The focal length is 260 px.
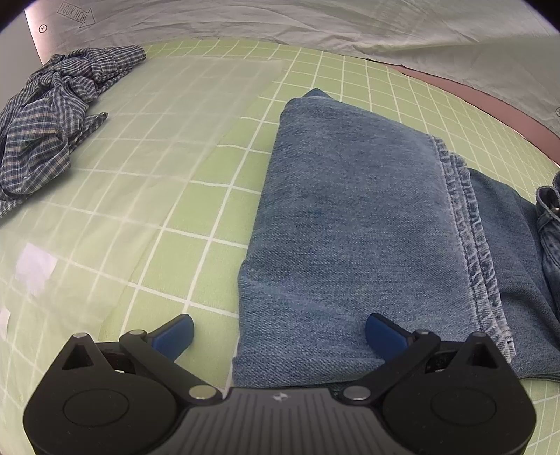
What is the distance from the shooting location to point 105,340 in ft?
0.450

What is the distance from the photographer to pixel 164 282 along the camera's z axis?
16.0 centimetres

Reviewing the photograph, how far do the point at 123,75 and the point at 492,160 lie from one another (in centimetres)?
60.5

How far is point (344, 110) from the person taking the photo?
0.593ft

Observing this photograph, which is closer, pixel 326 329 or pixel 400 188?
pixel 326 329

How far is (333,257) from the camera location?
0.158 meters

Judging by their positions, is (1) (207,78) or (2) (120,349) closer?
(2) (120,349)

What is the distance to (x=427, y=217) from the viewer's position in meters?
0.166

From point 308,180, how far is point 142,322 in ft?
0.467

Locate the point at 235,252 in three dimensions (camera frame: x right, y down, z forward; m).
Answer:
(-0.031, 0.001, 0.174)

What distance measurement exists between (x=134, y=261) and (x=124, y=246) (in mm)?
18

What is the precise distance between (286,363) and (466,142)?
37.0cm

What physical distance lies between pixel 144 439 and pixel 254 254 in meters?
0.126

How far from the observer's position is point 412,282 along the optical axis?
0.159 m

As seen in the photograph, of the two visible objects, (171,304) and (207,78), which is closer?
(171,304)

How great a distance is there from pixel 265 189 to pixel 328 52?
38.7 cm

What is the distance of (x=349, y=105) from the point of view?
18.6 cm

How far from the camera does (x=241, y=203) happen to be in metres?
0.193

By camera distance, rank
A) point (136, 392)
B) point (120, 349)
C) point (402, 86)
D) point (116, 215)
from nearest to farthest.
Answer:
point (136, 392), point (120, 349), point (116, 215), point (402, 86)

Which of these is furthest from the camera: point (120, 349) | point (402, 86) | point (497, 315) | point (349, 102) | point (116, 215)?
point (402, 86)

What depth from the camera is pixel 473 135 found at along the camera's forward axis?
292mm

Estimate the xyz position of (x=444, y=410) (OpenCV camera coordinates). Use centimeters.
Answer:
(4.0, 3.8, 4.5)

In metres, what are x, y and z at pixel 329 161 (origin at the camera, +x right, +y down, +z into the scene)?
(0.034, -0.062, 0.170)
